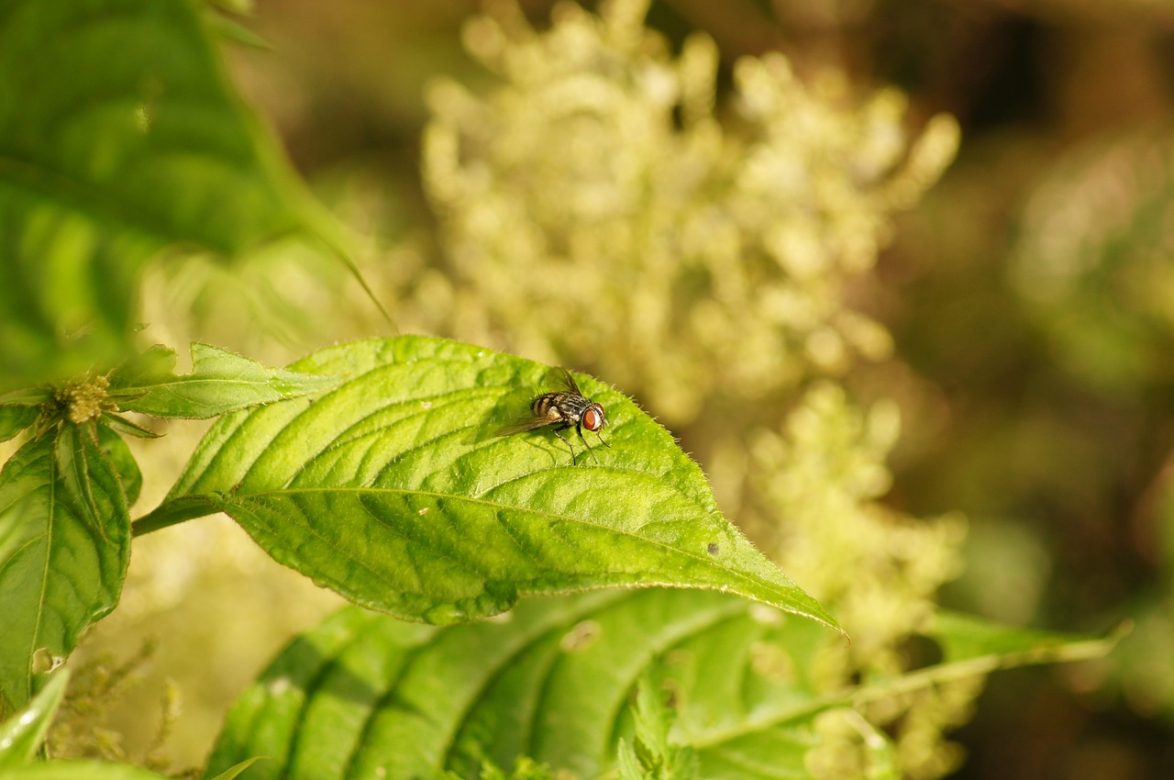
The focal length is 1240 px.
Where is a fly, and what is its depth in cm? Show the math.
Pixel: (562, 414)
Edge pixels: (499, 428), (606, 417)
Apparent span = √((606 − 499)² + (428 − 417)²) = 108 px
Physical span ≈ 1.0 cm
Depth = focal length × physical span ÷ apparent span = 1240 × 1.0 ÷ 108 = 11.5 cm
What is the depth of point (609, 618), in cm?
14.8
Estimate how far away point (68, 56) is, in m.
0.082
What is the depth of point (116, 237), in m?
0.079
